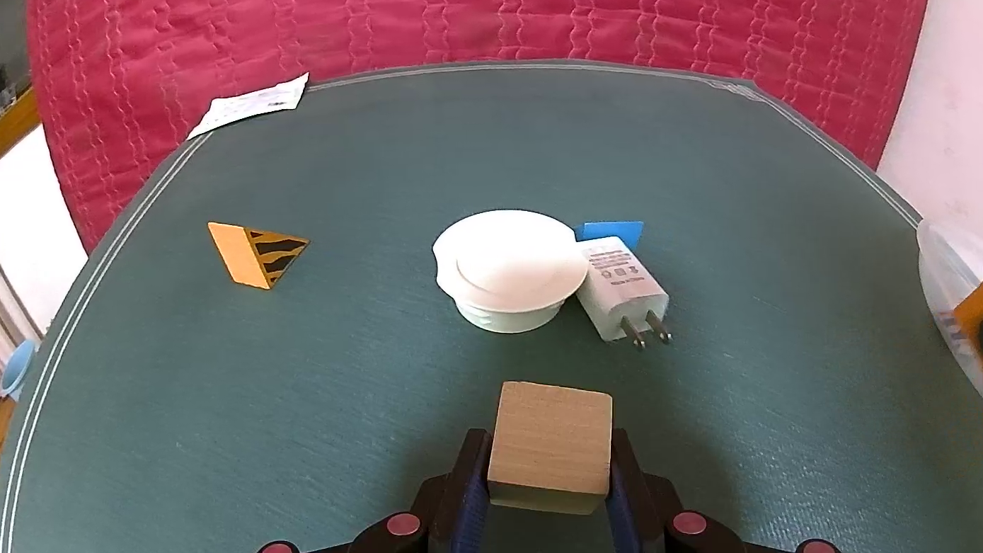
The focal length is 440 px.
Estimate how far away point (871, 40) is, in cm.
53.8
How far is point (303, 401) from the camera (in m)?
0.150
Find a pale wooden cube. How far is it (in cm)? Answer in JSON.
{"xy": [549, 460], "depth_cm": 10.2}
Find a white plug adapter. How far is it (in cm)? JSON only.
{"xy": [624, 300], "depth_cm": 16.8}
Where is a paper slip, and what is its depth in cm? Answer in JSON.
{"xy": [282, 95], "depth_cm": 38.3}
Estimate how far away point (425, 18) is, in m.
0.440
